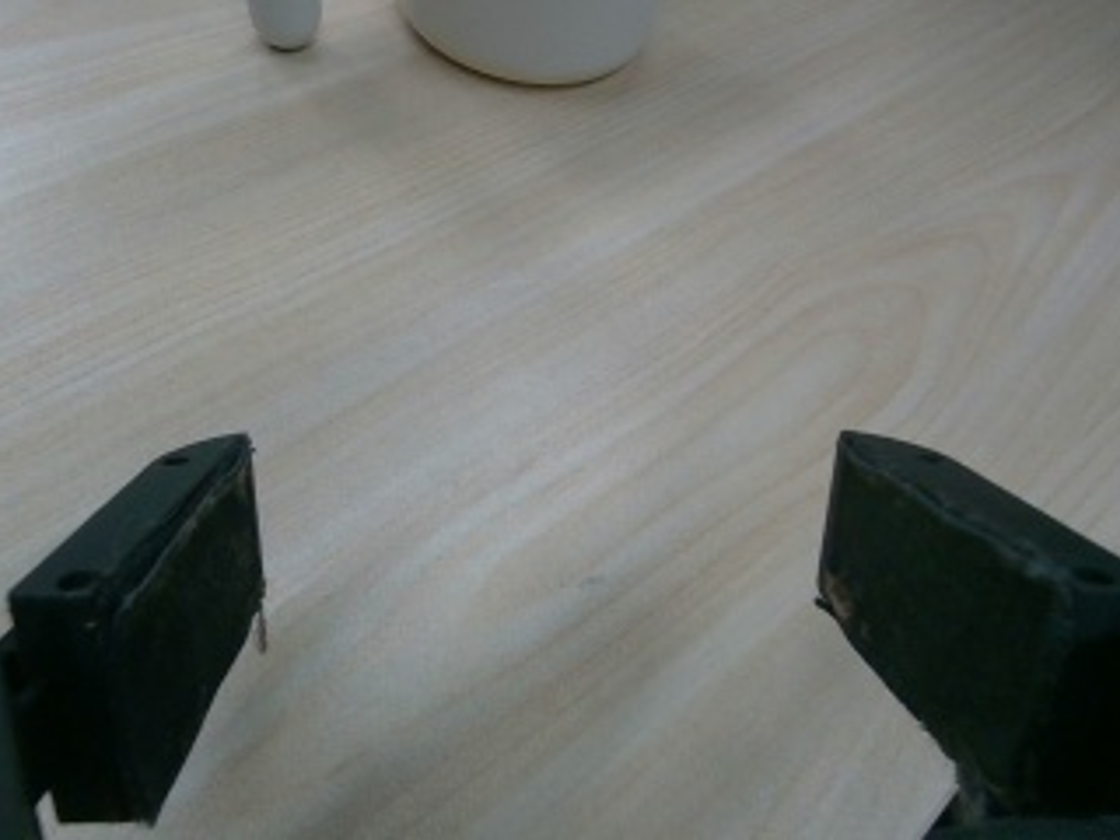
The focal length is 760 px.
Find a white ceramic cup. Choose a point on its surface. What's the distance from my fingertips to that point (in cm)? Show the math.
Where the fingertips would meet: pixel (552, 463), depth ≈ 11.2 cm
White ceramic cup: pixel (540, 43), depth ≈ 18.3 cm
Ahead = object depth − fingertip depth = 18.3 − 11.2 = 7.1 cm
Right of the fingertips ≈ 0.4 cm
Down from the fingertips ≈ -9.8 cm
Straight-line distance = √(ahead² + right² + down²) = √(7.1² + 0.4² + (-9.8)²) = 12.1 cm
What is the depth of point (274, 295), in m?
0.149
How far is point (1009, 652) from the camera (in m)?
0.067
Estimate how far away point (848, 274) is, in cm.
17.5
